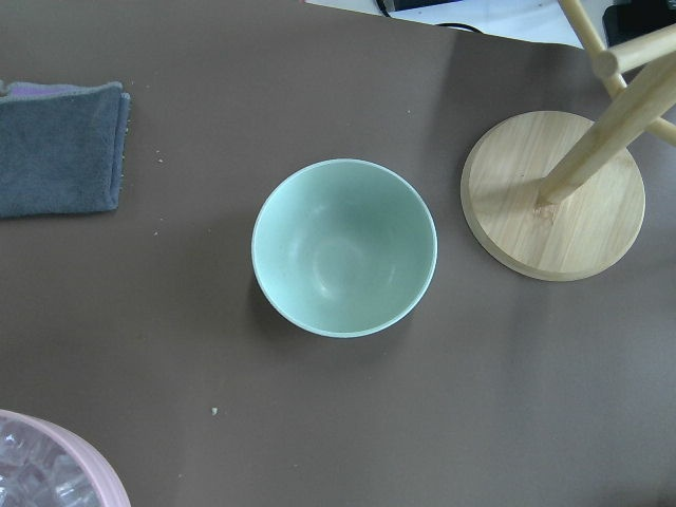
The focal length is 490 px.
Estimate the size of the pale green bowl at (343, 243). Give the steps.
Actual size ≈ 13.3 cm
Opposite edges: (251, 248), (436, 248)
Size in pixels = 436 − 251 = 185 px
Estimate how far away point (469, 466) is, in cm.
36.4
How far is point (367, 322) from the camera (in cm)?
35.4
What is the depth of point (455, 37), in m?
0.461
